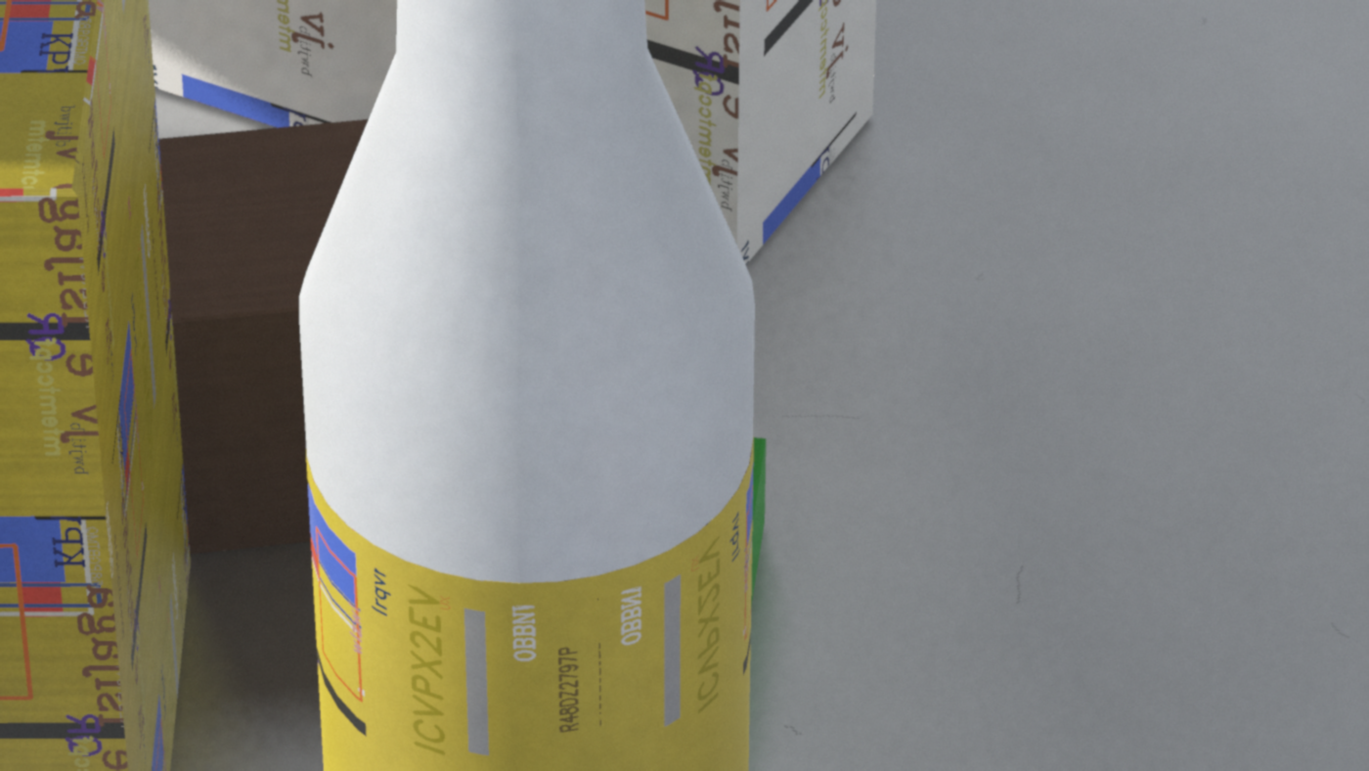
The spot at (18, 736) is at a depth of 29 inches.
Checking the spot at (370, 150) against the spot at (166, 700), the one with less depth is the spot at (370, 150).
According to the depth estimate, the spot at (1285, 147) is 37 inches from the camera.
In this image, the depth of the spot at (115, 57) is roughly 29 inches.
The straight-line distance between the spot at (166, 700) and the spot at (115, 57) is 5 inches.
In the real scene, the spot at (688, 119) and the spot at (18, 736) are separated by 8 inches, point to point.
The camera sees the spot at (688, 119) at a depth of 35 inches.
